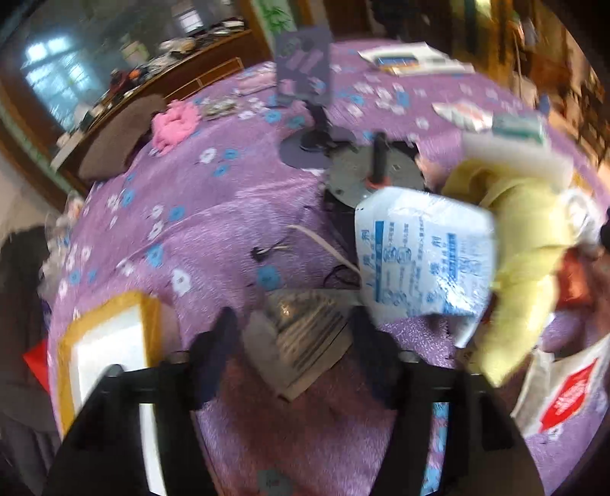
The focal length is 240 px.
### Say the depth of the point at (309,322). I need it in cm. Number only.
13.5

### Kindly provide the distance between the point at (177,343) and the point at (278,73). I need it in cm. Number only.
24.4

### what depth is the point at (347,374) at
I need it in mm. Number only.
118

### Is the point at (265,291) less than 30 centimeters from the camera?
Yes.

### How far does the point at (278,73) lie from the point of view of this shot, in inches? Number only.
6.8

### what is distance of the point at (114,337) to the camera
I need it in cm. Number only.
16.6

